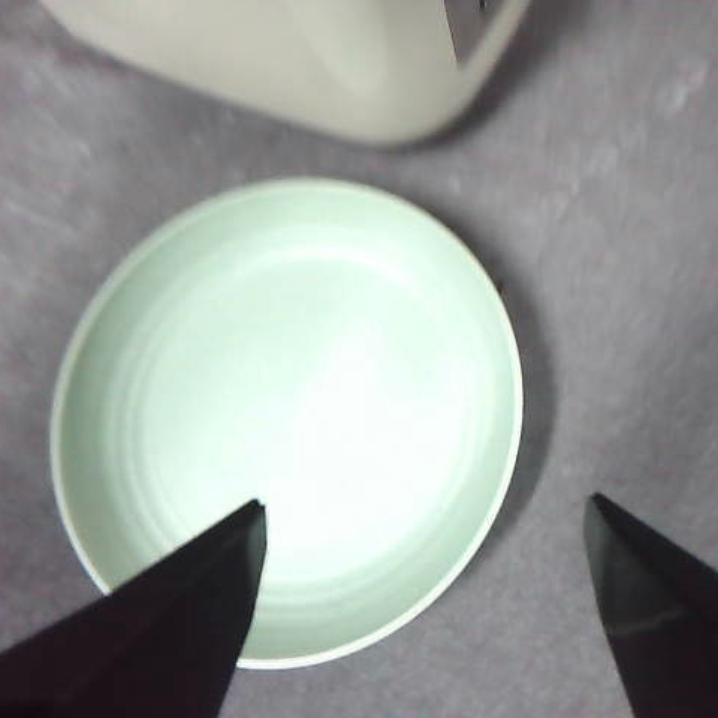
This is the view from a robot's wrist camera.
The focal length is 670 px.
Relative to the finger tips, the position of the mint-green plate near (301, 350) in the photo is higher.
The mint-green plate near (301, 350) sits 11.8 in from the camera.
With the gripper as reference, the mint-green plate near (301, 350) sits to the left.
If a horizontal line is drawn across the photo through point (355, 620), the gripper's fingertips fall above it.
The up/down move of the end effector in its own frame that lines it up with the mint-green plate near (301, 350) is 1.3 in down.
